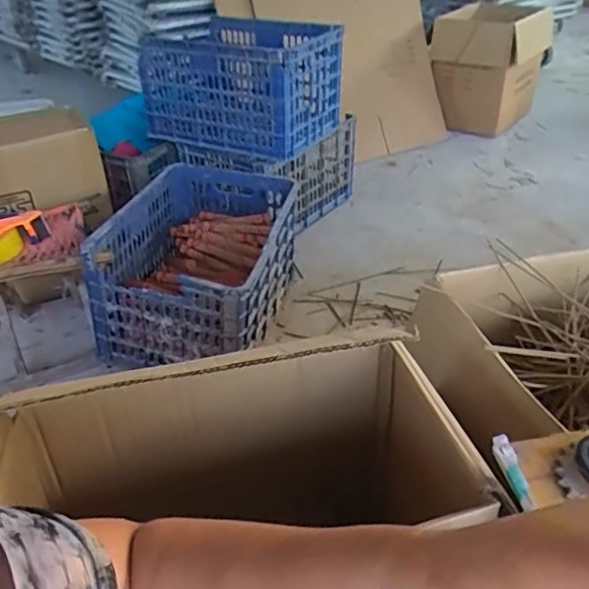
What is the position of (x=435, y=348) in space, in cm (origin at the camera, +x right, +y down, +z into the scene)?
(18.9, 7.2, 76.6)

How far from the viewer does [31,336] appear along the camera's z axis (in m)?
1.295

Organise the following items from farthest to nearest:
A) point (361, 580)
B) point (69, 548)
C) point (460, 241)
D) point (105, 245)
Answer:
point (460, 241), point (105, 245), point (69, 548), point (361, 580)

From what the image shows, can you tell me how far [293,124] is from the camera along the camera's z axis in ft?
4.421

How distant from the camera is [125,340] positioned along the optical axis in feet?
3.723

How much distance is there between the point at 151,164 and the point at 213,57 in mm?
319

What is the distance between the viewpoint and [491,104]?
2.077 m

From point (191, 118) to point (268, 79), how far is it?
24.3 centimetres

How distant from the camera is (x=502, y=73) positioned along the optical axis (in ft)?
6.638

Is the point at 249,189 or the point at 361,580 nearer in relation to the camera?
the point at 361,580

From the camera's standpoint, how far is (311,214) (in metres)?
1.622

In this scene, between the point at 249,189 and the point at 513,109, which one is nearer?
the point at 249,189

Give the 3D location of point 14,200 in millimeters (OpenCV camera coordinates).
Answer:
(-626, -211, 1269)

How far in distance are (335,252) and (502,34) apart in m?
1.128

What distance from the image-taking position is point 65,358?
1244mm

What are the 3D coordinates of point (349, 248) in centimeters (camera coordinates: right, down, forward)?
(15.2, -12.7, 158.1)

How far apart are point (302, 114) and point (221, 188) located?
27.1 centimetres

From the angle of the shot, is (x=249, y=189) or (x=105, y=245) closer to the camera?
(x=105, y=245)

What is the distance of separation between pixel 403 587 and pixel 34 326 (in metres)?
1.285

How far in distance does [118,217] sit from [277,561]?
3.315 ft

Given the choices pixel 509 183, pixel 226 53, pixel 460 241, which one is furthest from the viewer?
pixel 509 183

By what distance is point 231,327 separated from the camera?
1.043 m

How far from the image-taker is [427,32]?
2.062 metres
